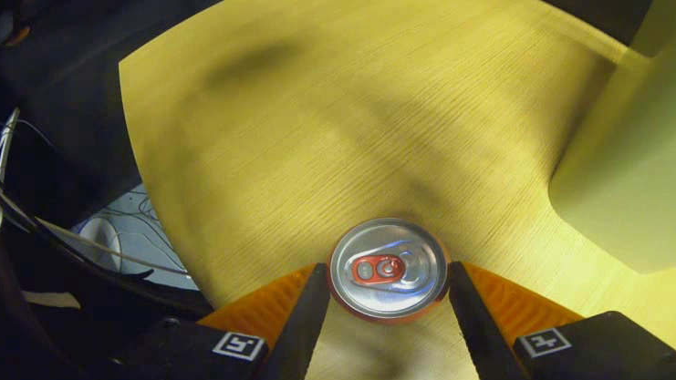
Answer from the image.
- How far is the table at (366, 84) located from the pop can at (389, 268), in centimetres?
- The estimated distance from the pop can at (389, 268) to the table at (366, 84) is 24.5 centimetres.
- How far is the spot at pixel (390, 172) located from the spot at pixel (295, 292), in centimetres?
- The estimated distance from the spot at pixel (295, 292) to the spot at pixel (390, 172) is 15.6 centimetres.
- How far is the spot at pixel (538, 54) located from the spot at pixel (339, 170), in centimetres?
- The estimated distance from the spot at pixel (339, 170) to the spot at pixel (538, 54) is 33.6 centimetres.
- How far is the spot at pixel (361, 82) located from the spot at pixel (313, 298), in centimetres?
- The estimated distance from the spot at pixel (313, 298) to the spot at pixel (361, 82) is 26.7 centimetres.
- Depth reading at the table at (366, 84), in centimetres?
- The distance from the camera to the table at (366, 84) is 30.9 centimetres.
- Which is closest to the camera between the spot at pixel (339, 170) and the pop can at (389, 268)?
- Checking the spot at pixel (339, 170) against the pop can at (389, 268), the one with less depth is the pop can at (389, 268).
- Compare the spot at pixel (361, 82) with the spot at pixel (390, 172): which one is closer to the camera?
- Comparing the spot at pixel (361, 82) with the spot at pixel (390, 172), the nearer to the camera is the spot at pixel (390, 172).
